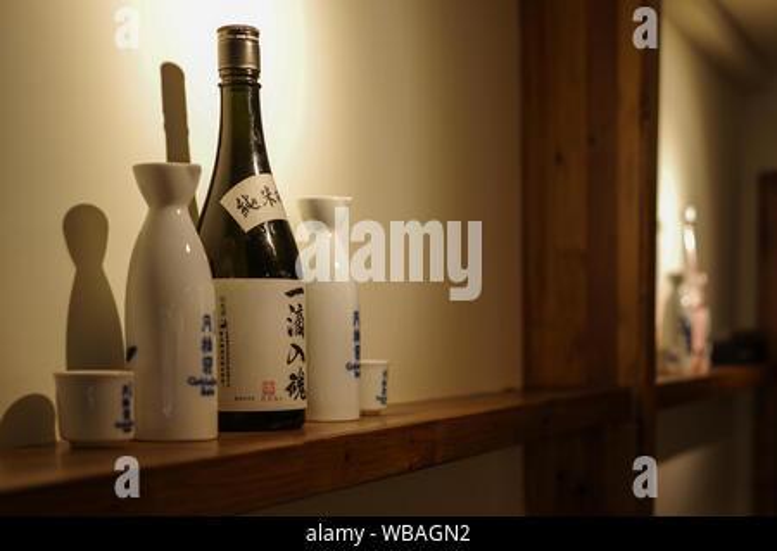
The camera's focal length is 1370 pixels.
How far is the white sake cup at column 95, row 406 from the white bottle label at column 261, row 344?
145 millimetres
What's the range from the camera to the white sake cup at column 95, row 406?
943 millimetres
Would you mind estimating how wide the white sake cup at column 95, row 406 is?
56 millimetres
